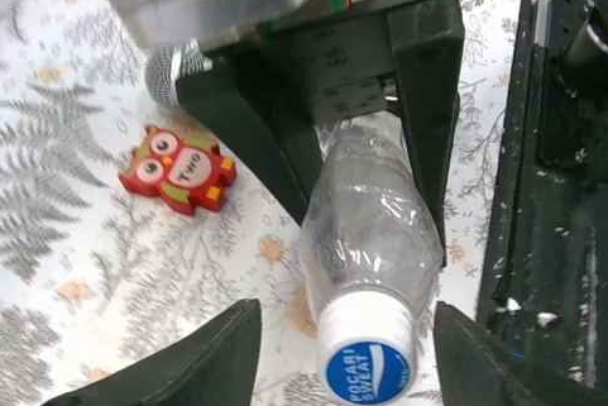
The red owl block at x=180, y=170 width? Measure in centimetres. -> Around 6.9 centimetres across.
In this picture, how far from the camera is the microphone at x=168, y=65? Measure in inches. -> 13.4 inches, roughly.
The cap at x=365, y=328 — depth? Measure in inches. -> Looks like 5.5 inches.
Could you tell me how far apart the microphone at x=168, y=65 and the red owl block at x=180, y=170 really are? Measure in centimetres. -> roughly 7.2 centimetres
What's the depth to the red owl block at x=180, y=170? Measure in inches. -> Looks like 13.5 inches.
